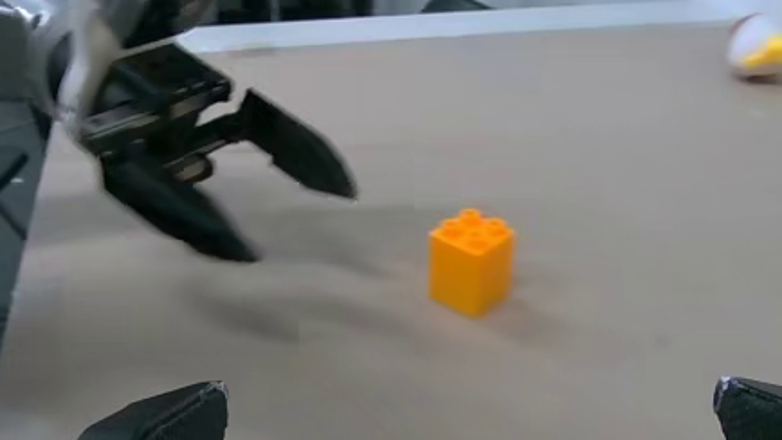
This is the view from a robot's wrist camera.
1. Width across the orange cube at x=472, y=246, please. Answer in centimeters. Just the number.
4
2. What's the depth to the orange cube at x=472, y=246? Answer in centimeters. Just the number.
33
